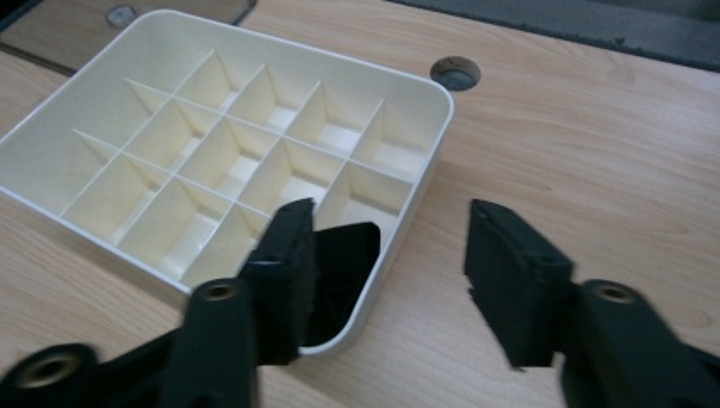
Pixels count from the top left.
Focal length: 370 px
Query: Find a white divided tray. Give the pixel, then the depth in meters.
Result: x=430, y=96, 0.266m
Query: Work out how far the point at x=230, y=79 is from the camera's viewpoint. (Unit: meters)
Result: 0.356m
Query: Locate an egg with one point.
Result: Not in the image
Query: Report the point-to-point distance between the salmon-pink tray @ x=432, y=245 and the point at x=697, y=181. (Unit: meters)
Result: Not found
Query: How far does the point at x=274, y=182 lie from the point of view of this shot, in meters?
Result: 0.294m
